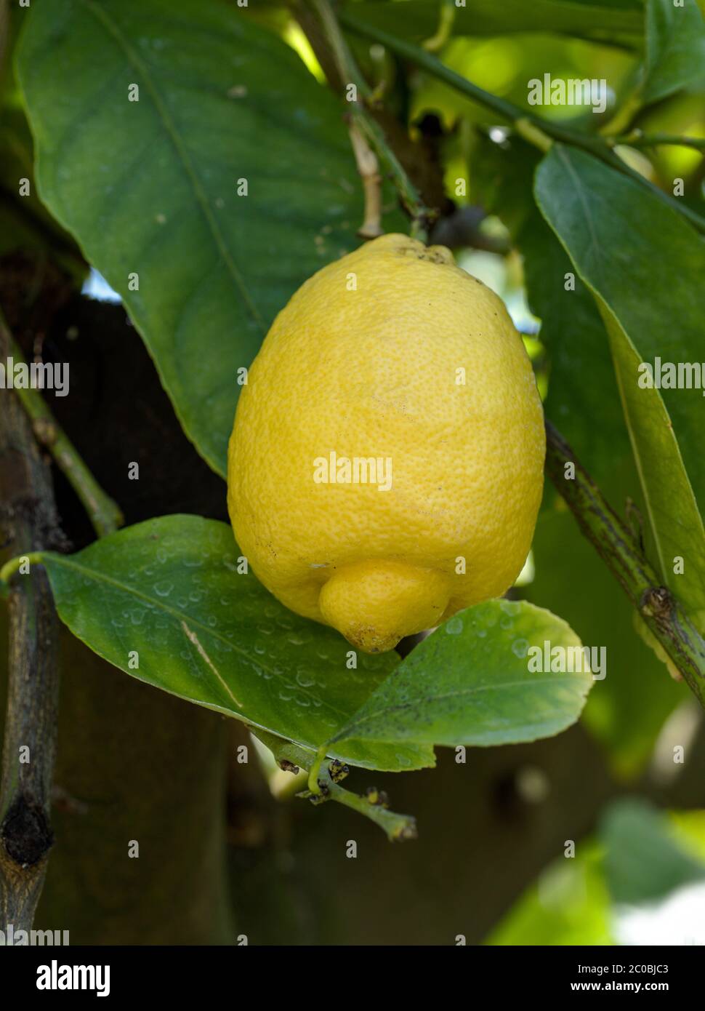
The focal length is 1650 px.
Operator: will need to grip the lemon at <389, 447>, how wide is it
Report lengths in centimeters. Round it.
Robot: Roughly 7 cm.
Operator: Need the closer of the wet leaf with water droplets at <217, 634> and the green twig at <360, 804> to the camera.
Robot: The nearer one is the green twig.
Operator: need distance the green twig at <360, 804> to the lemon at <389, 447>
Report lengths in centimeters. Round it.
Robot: Somewhere around 8 cm.
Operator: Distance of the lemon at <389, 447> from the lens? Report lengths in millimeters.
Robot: Looks like 359 mm.
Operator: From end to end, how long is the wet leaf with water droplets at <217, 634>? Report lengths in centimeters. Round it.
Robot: Estimated 11 cm.
